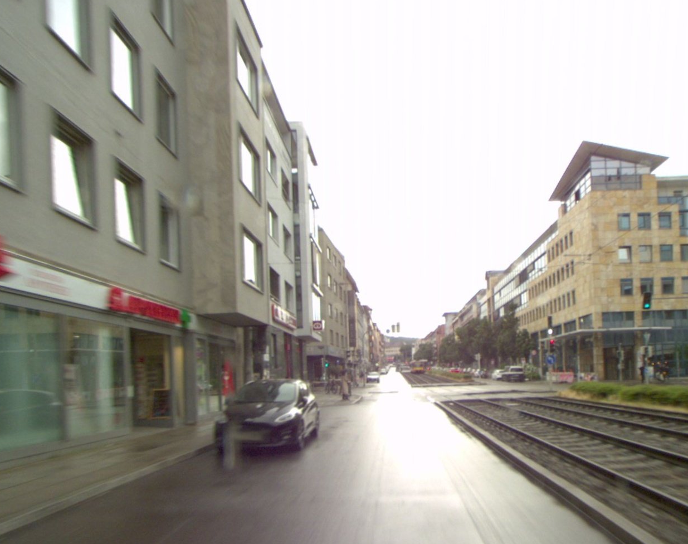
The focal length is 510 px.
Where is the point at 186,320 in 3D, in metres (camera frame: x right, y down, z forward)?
(-4.43, 1.49, 15.25)

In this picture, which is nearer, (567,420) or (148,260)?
(148,260)

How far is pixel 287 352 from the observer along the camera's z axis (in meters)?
30.8

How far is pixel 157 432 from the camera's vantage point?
1358 cm

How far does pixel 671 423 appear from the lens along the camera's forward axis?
1227 cm

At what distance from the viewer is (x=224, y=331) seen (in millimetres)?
18692

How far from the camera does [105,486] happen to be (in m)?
7.12

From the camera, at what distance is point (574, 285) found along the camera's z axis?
182 feet

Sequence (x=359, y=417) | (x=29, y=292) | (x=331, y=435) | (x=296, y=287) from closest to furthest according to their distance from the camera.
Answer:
(x=29, y=292) → (x=331, y=435) → (x=359, y=417) → (x=296, y=287)

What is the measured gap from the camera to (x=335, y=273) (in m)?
60.6

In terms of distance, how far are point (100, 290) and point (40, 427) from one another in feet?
10.5

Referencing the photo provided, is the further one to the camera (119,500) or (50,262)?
(50,262)

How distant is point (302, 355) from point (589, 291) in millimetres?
33187

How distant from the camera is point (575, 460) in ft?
28.8

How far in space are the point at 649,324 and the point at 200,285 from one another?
49.0 metres

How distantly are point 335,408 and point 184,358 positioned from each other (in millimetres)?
9544

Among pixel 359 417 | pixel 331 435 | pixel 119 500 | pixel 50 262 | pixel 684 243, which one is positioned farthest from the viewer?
pixel 684 243

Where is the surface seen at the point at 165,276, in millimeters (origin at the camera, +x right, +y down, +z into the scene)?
(-4731, 235, 14613)

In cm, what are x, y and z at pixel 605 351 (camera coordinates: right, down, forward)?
(2886, 849, 5243)

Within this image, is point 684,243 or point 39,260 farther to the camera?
point 684,243

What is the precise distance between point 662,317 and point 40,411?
54225 mm

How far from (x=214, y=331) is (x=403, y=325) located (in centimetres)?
4054

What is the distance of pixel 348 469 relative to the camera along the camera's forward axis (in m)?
8.31
